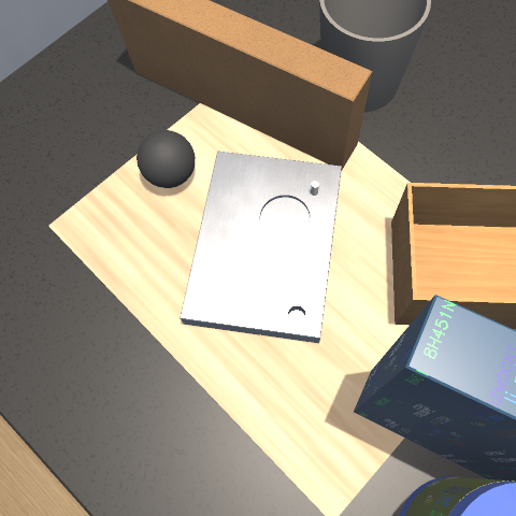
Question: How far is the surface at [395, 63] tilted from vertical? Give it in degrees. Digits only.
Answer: 5

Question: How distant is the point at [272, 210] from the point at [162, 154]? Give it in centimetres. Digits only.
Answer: 8.1

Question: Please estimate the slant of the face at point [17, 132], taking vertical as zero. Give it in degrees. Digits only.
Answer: 90

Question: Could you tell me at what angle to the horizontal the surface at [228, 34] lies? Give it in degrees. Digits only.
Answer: 0

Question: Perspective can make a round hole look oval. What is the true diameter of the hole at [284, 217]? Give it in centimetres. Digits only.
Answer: 3.4

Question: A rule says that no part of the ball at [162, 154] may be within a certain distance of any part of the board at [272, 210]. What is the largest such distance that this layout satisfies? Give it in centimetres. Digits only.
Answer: 1.3

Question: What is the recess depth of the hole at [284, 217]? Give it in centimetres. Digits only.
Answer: 0.3

